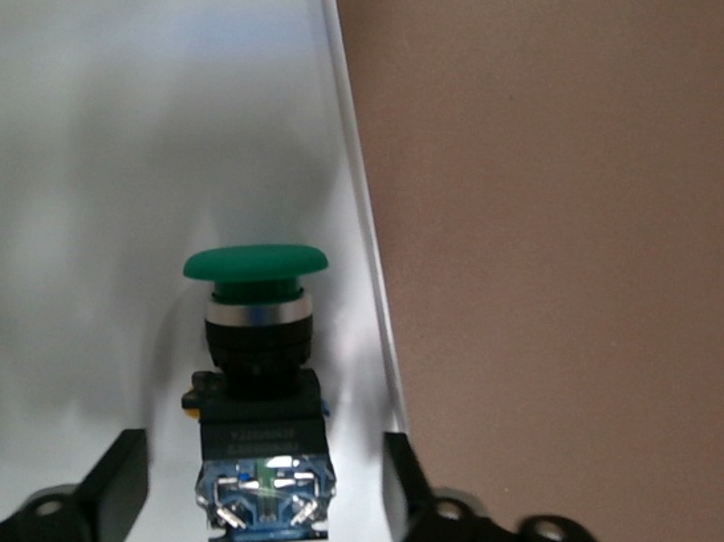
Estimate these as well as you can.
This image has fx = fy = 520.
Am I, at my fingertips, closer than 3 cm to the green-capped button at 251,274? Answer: No.
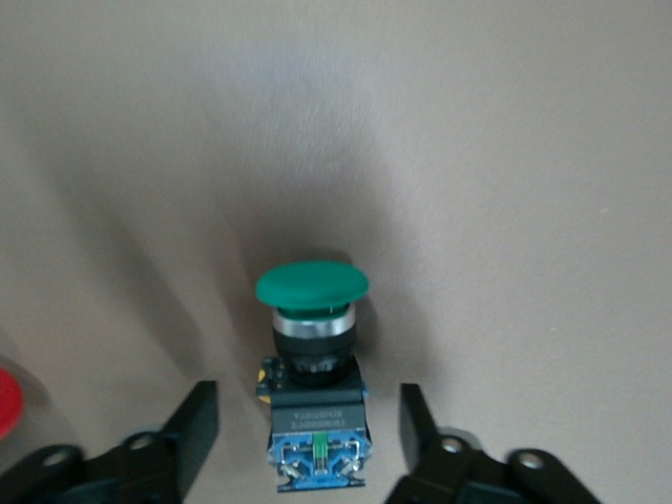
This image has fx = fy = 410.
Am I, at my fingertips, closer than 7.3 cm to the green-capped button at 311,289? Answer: Yes.
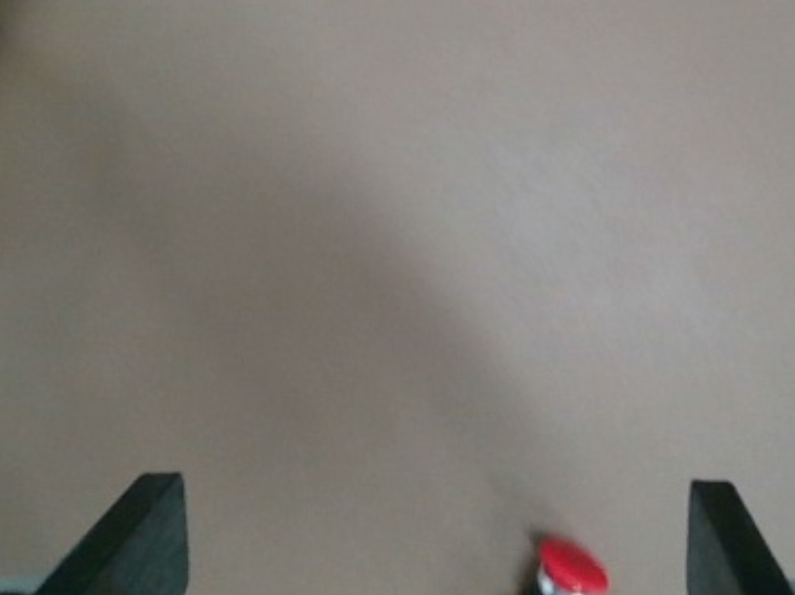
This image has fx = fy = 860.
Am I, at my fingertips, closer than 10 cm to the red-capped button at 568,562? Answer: No.
